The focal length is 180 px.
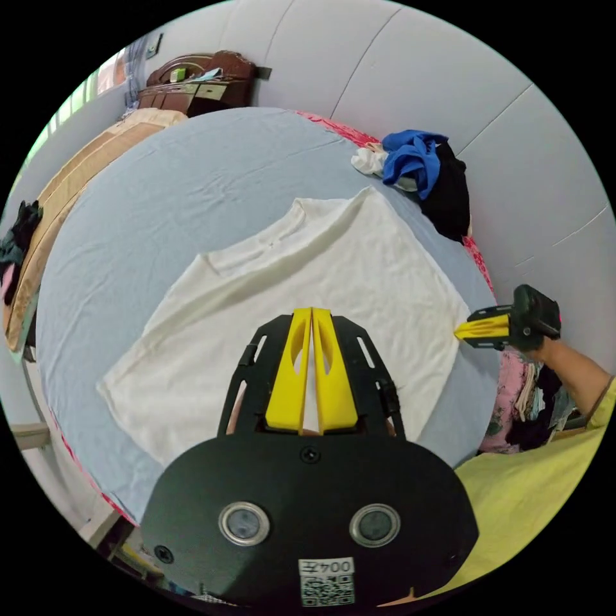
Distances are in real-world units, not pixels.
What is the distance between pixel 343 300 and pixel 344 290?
0.061 ft

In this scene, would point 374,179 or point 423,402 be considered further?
point 374,179

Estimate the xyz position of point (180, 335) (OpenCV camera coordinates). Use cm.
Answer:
(-18.0, 3.0, 20.7)

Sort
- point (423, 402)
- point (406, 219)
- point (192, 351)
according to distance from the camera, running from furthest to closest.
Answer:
point (406, 219) → point (423, 402) → point (192, 351)

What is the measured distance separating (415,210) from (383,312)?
41.0 cm

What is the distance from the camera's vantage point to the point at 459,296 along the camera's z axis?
1.300 feet

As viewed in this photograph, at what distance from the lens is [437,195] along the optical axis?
40.3 cm

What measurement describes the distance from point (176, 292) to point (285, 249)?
18.6 cm

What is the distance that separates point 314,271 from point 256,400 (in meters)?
0.24

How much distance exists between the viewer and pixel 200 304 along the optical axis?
0.22 metres

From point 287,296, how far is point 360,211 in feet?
0.86

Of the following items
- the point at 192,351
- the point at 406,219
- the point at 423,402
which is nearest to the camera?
the point at 192,351

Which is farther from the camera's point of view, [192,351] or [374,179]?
[374,179]

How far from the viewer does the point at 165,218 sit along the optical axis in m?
0.24

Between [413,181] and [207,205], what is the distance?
60.0 centimetres

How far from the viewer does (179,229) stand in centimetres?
24.2

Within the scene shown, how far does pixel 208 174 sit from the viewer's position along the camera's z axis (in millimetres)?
285

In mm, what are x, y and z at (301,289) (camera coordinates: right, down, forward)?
(-16, -37, 270)

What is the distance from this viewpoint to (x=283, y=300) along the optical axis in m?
0.26

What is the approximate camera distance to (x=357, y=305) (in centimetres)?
29.1

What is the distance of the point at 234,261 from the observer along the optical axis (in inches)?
10.19

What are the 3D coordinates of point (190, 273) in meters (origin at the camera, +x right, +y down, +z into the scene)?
(-0.185, -0.060, 0.233)

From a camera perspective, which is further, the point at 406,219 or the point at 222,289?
the point at 406,219
